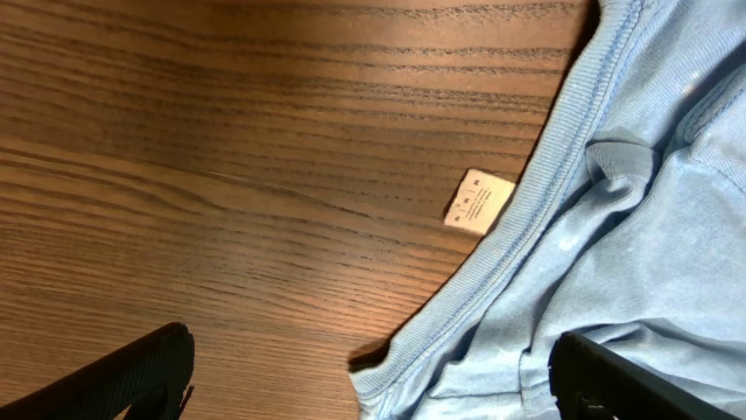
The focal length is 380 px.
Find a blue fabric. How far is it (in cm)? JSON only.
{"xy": [610, 258], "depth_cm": 16.4}
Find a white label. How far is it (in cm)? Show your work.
Location: (485, 191)
Edges: (467, 229), (492, 175)
Apparent size = sqrt((492 - 467)^2 + (229 - 175)^2) = 60 px
Actual size ≈ 2.6 cm
Distance = focal length * actual size / apparent size = 380 * 2.6 / 60 = 16.5 cm
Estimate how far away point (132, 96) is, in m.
0.135
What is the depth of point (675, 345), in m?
0.187
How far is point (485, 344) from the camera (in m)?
0.189
